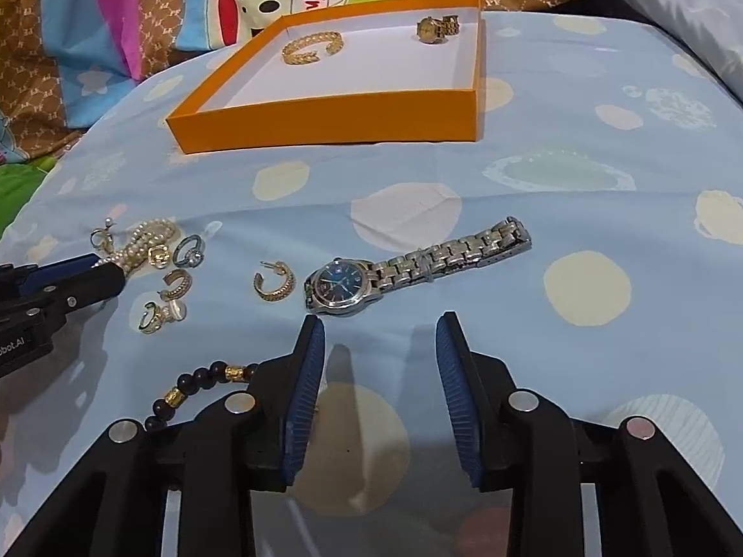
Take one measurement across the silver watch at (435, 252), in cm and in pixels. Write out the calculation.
True size: about 9.1 cm
Endpoints: (305, 299), (520, 222)
Size in pixels = sqrt((520 - 305)^2 + (299 - 222)^2) = 228 px
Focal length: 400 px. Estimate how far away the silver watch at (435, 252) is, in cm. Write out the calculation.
Depth = focal length * true size / size in pixels = 400 * 9.1 / 228 = 16.0 cm
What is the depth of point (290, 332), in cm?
14.9
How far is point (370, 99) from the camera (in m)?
0.200
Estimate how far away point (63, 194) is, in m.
0.288
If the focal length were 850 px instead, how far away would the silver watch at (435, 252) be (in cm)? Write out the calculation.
Depth = focal length * true size / size in pixels = 850 * 9.1 / 228 = 33.9 cm
